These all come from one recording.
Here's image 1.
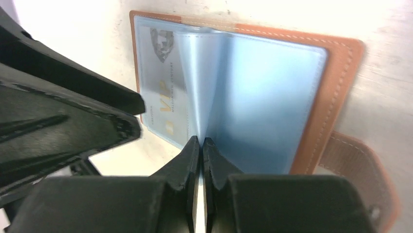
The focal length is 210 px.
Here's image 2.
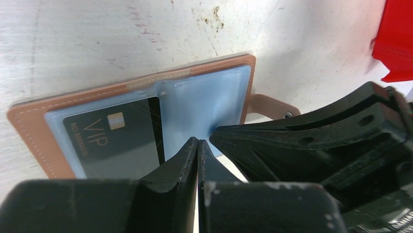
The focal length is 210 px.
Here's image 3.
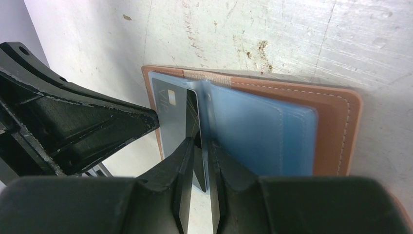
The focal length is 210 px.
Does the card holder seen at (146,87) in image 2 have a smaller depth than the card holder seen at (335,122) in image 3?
No
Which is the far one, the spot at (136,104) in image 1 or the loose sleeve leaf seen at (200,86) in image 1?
The spot at (136,104) in image 1
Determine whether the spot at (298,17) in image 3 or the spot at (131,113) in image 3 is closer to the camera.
The spot at (298,17) in image 3
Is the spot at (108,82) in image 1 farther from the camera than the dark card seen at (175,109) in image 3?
No
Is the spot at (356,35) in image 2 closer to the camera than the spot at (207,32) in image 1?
No
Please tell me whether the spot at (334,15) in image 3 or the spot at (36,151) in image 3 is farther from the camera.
The spot at (36,151) in image 3
